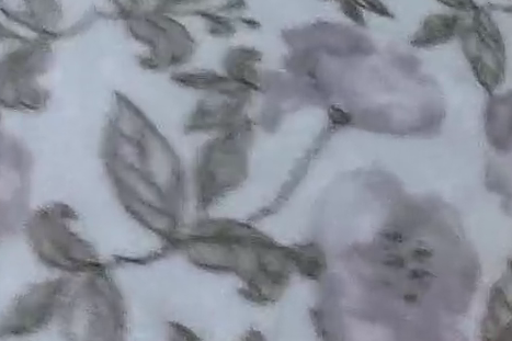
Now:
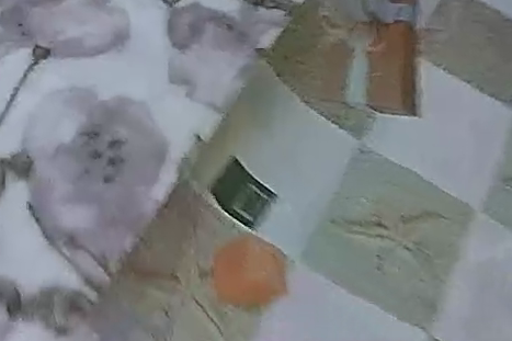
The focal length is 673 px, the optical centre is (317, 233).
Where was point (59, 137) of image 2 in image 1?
[356, 233]
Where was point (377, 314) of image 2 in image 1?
out of view
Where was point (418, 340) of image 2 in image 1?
out of view
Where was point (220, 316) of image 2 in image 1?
out of view
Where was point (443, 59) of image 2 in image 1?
out of view
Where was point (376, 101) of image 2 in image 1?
out of view
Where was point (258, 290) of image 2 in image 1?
out of view
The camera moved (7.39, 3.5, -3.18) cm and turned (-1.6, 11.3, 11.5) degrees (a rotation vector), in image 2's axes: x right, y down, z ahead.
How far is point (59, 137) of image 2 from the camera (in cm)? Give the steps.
Same point in image 1: (356, 233)
Lens distortion: too large to triangulate
Depth by eye ≈ 26.4 cm
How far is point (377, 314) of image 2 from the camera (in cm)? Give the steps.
Same point in image 1: out of view, so can't triangulate
Depth by eye ≈ 26.8 cm
